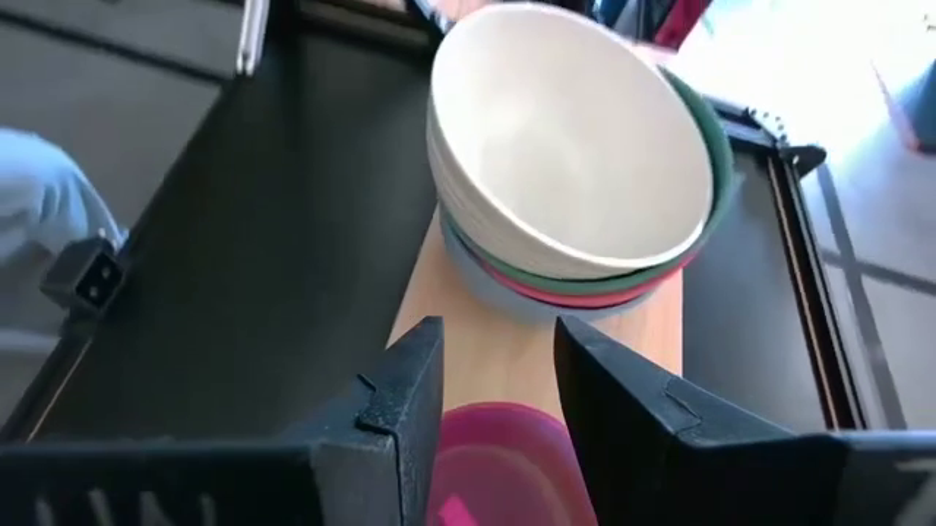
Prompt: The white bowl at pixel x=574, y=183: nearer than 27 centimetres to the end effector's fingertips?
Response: yes

